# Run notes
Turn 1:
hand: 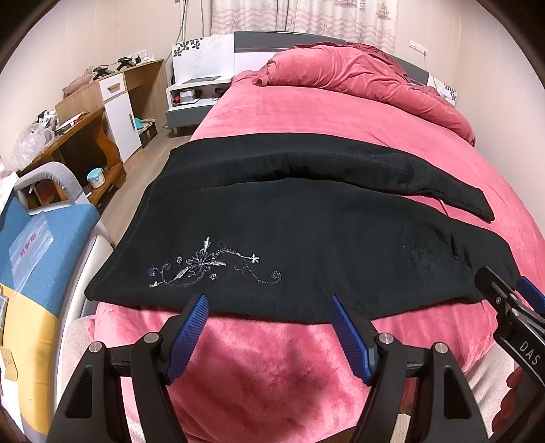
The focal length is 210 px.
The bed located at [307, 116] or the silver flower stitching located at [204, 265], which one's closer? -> silver flower stitching
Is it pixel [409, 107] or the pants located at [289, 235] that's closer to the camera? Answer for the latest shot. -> pants located at [289, 235]
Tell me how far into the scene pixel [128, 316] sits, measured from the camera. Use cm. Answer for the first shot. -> 19.9
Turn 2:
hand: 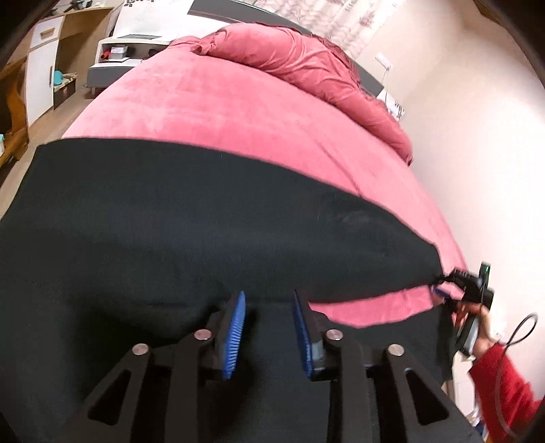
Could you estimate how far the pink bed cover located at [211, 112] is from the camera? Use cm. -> 32.4
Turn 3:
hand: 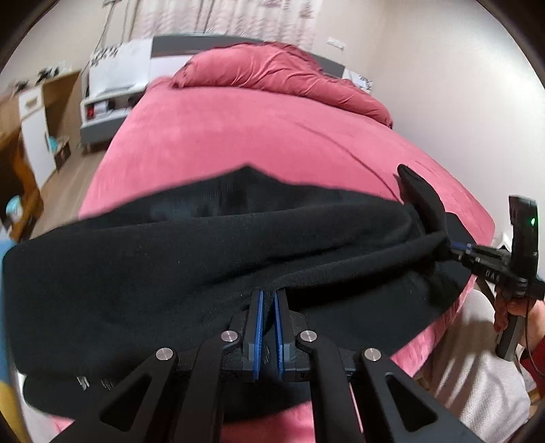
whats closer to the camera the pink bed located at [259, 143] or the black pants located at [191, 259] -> black pants
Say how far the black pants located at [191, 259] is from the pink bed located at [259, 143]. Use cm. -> 33.6
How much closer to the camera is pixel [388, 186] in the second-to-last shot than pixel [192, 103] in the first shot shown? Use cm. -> 86.7
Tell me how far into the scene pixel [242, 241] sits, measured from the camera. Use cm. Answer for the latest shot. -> 17.3
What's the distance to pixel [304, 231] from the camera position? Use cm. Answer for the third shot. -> 19.0
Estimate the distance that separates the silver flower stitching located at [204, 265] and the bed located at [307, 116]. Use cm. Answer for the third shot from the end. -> 57.1
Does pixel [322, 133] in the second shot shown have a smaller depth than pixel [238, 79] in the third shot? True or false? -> true
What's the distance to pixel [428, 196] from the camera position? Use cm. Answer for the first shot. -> 34.6
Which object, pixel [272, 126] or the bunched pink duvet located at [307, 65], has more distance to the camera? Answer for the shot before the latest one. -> bunched pink duvet located at [307, 65]
